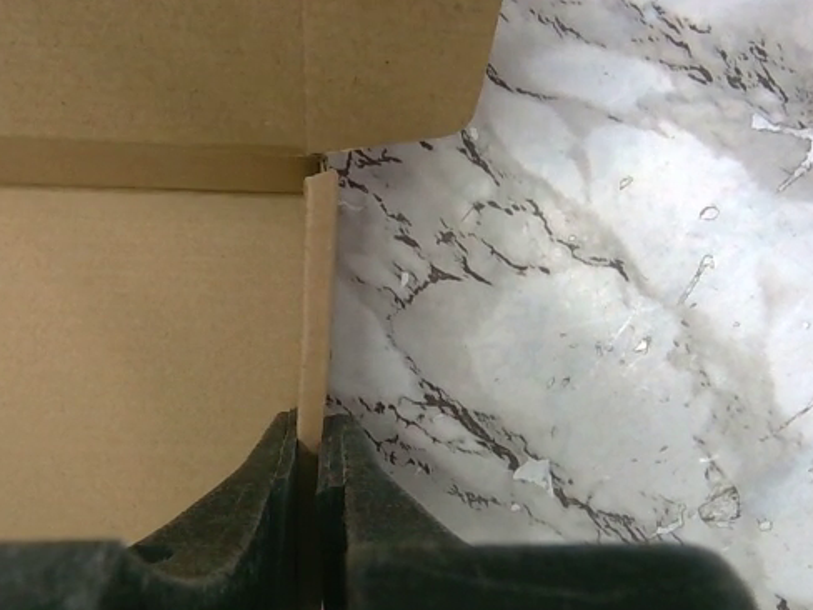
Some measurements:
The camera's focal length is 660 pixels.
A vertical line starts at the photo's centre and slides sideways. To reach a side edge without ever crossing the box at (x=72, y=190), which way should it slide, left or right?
right
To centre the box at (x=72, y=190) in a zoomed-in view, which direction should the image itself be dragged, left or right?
right
